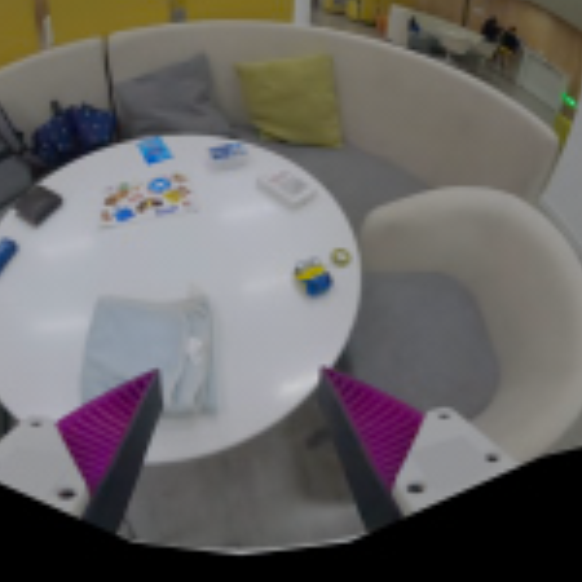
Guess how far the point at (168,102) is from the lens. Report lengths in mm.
approx. 1145 mm
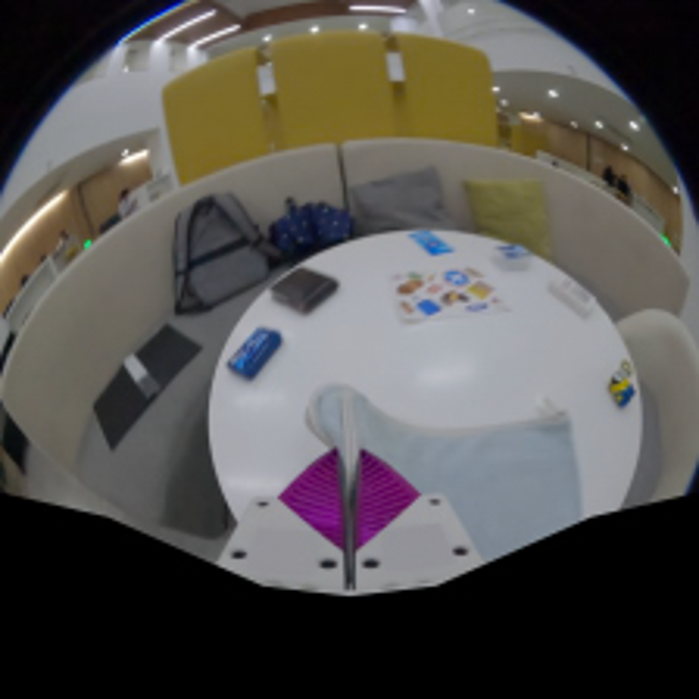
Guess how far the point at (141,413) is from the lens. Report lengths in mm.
approx. 642 mm
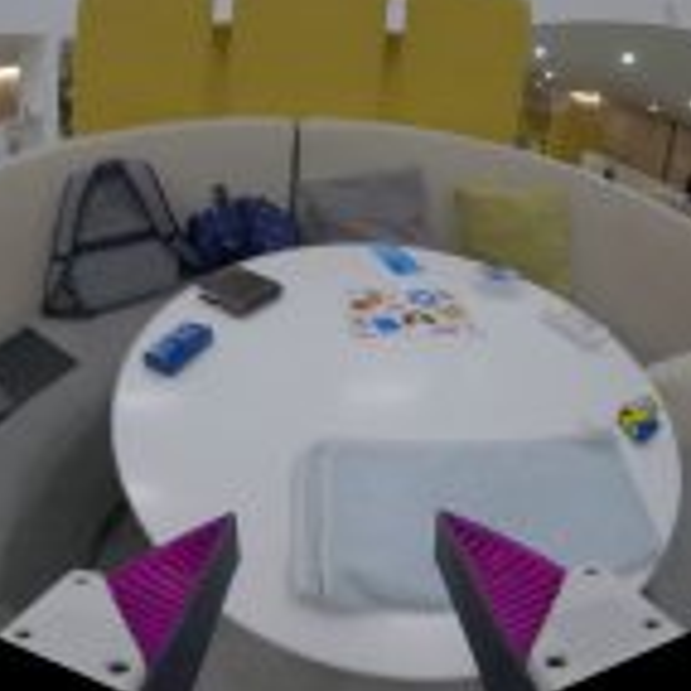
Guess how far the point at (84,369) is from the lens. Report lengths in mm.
approx. 849 mm
